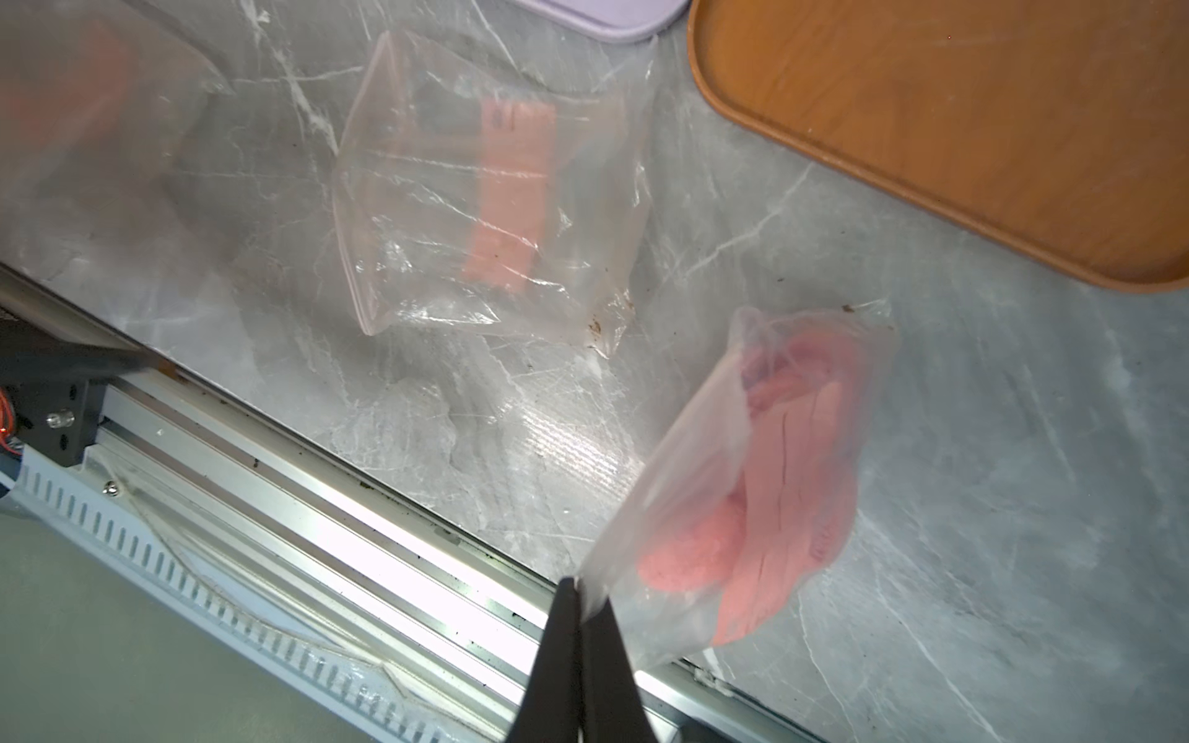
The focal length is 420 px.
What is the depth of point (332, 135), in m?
0.23
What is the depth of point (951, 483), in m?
0.19
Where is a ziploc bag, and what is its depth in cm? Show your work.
Position in the image: (493, 202)
Edges: (333, 187), (650, 199)
Size in the image = sqrt((650 - 333)^2 + (199 - 187)^2) = 317 px
Physical size ≈ 17.1 cm
Distance = focal length * physical size / size in the image = 420 * 17.1 / 317 = 22.7 cm
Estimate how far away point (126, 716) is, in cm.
30.3
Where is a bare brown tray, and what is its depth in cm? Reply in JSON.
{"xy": [1009, 112], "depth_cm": 16.7}
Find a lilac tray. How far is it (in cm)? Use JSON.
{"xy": [625, 29], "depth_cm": 18.7}
